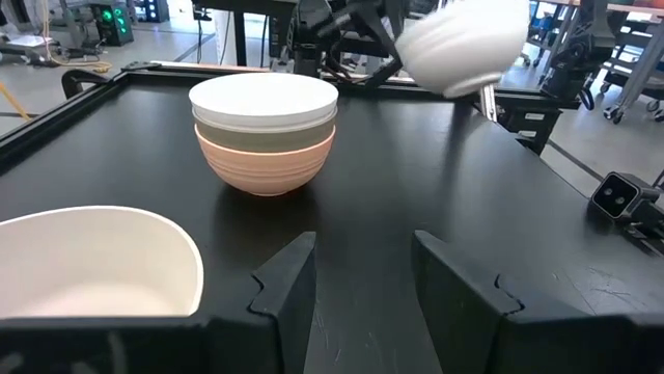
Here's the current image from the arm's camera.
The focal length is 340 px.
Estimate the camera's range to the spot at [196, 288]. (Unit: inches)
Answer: Approximately 7.7 in
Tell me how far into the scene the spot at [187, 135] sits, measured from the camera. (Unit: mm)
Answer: Approximately 509 mm
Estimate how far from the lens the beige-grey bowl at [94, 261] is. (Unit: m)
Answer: Approximately 0.254 m
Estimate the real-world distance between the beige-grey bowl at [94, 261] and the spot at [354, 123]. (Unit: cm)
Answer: Approximately 44.7 cm
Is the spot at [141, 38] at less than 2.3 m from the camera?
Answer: No
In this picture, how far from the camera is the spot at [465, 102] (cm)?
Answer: Approximately 76.6 cm
